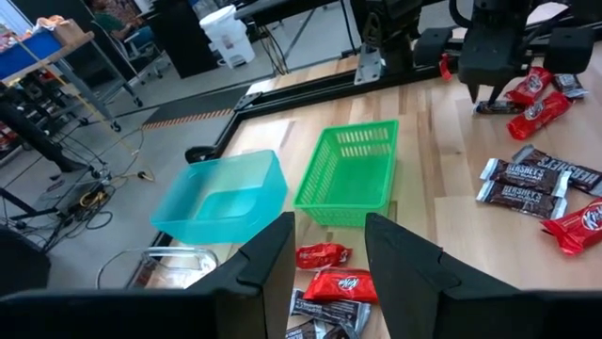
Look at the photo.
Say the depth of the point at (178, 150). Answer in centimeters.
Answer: 279.2 centimeters.
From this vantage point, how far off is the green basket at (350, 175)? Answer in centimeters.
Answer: 44.8 centimeters.
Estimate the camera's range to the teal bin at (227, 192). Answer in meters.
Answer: 0.534 meters.
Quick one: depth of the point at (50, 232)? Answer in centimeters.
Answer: 253.3 centimeters.
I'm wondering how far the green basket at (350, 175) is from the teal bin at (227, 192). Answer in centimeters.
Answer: 22.2 centimeters.
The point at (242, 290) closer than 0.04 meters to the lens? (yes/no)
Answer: No.
